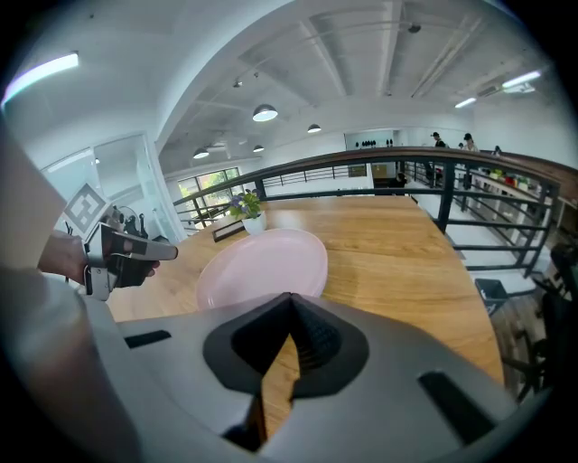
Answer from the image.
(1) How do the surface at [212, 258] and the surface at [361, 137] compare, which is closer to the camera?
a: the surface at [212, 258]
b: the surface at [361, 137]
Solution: a: the surface at [212, 258]
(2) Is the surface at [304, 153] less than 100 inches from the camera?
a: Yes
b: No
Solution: b: No
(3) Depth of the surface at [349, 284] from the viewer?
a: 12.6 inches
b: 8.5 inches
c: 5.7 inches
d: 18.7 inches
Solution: b: 8.5 inches
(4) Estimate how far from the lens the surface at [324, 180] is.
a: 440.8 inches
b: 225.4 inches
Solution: b: 225.4 inches
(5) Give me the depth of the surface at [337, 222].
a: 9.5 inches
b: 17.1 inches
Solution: b: 17.1 inches
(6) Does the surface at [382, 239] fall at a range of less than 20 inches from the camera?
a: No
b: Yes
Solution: b: Yes
